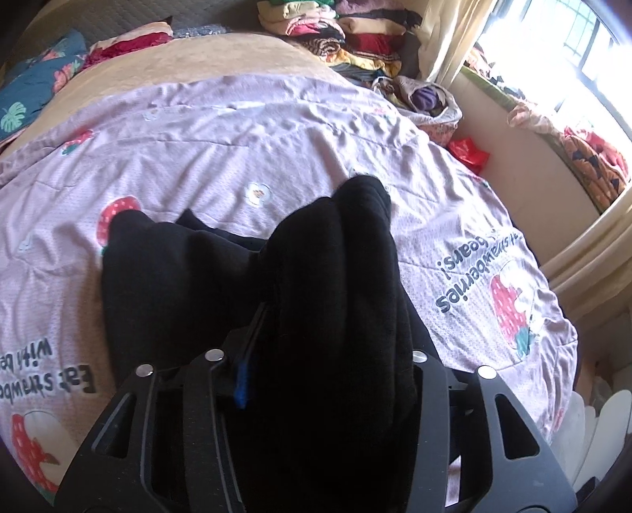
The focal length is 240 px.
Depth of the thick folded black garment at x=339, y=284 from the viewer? Around 8.3 cm.
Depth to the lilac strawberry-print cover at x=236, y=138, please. Around 28.4 cm.
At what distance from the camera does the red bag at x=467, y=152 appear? The camera is 115.5 cm from the red bag at x=467, y=152.
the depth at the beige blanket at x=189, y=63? 50.6 cm from the camera.
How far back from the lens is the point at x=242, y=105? I'd estimate 33.8 cm.
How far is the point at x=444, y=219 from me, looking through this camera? The camera is 27.7 cm from the point at x=444, y=219.
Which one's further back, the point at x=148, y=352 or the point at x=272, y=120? The point at x=272, y=120, I'd say.
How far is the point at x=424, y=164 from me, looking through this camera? It's 34.9 cm away.
